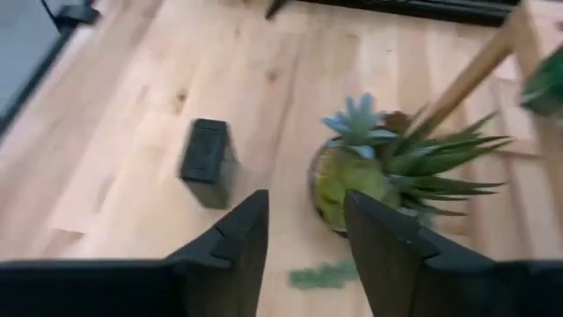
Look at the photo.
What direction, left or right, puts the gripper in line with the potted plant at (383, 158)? Right
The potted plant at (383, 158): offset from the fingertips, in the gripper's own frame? Right: 7.2 cm, down: 2.6 cm, forward: 11.6 cm
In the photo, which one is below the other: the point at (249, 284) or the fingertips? The point at (249, 284)
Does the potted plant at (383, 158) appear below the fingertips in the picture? No
